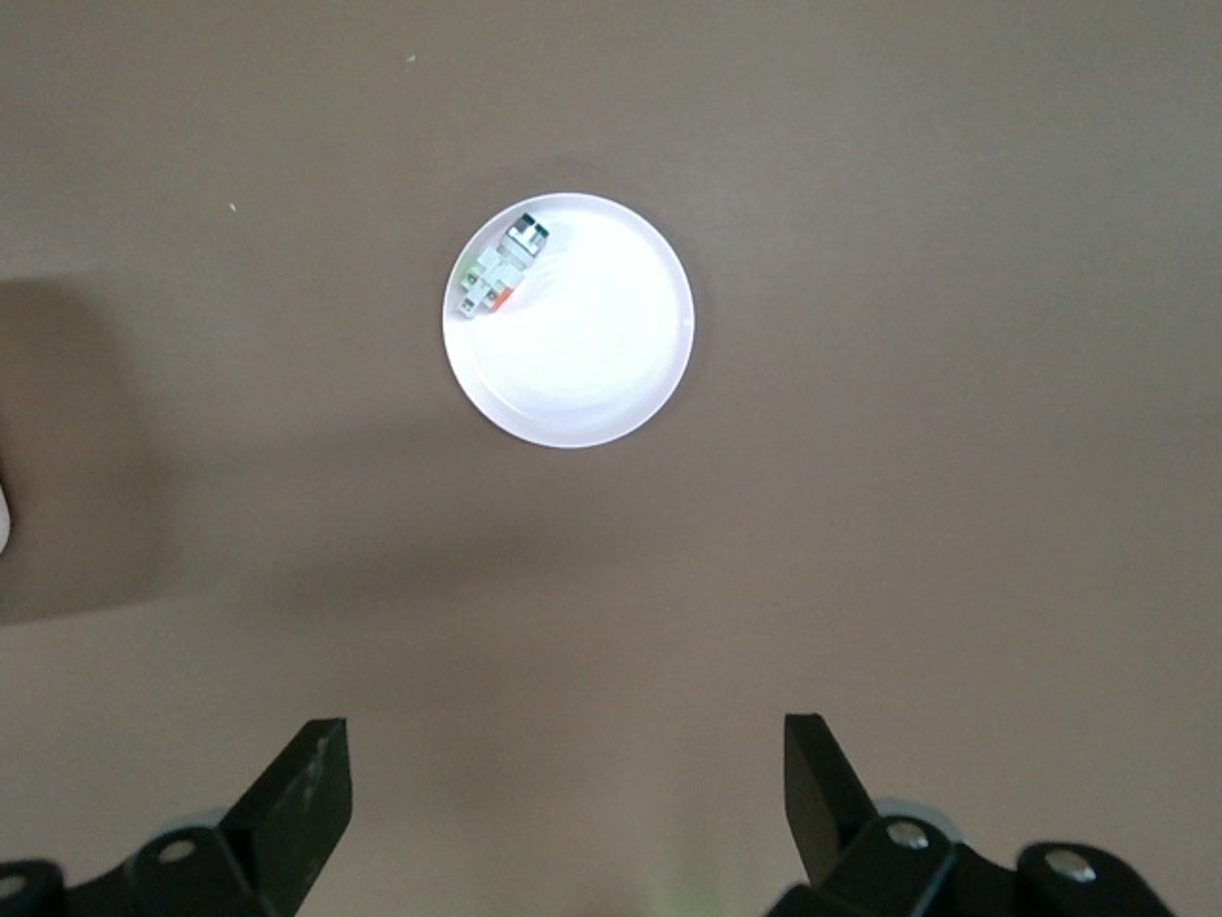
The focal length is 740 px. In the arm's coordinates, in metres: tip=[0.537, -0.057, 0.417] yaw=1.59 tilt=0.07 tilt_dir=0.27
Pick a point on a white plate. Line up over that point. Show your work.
White plate: pixel (583, 354)
Spot straight below the gripper: (585, 440)
Error right in the image: about -0.001 m
Error up in the image: about 0.065 m
Image right, in the arm's axes = (cos(yaw), sin(yaw)) = (cos(1.59), sin(1.59)) = (-0.019, 1.000)
Image up, in the arm's axes = (-sin(yaw), cos(yaw)) = (-1.000, -0.019)
Move = error right * image right + error up * image up = -0.001 * (-0.019, 1.000) + 0.065 * (-1.000, -0.019) = (-0.065, -0.002) m
New position = tip + move = (0.537, -0.057) + (-0.065, -0.002) = (0.472, -0.059) m
Length of the move = sqrt((-0.065)^2 + (-0.002)^2) = 0.065 m
Lined up to begin with (within 0.02 m)? 0.065 >= 0.02, so no
